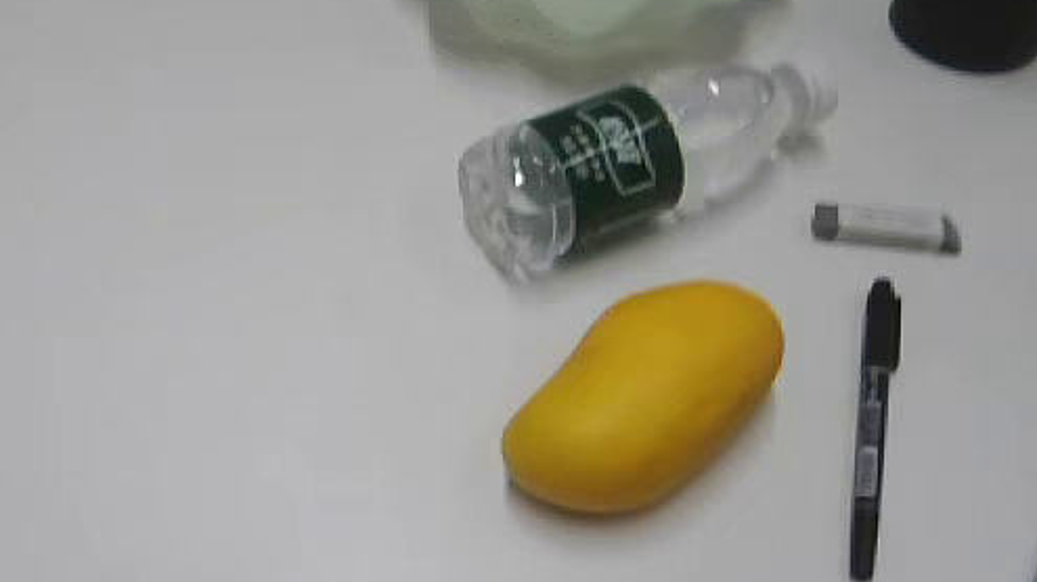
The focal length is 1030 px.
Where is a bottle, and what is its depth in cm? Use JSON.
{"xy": [625, 155], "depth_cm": 41.5}
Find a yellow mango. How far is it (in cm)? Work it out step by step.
Position in the image: (675, 365)
Endpoints: (555, 505), (741, 289)
Size in the image = √((741 - 555)² + (505 - 289)²) = 285 px
Real size ≈ 10.7 cm
Depth = focal length · real size / size in the image = 1030 · 10.7 / 285 = 38.7 cm
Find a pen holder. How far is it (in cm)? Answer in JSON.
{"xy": [977, 7], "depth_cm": 49.3}
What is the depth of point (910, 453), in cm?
39.6
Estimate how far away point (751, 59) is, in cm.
52.4
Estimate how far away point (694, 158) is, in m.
0.429
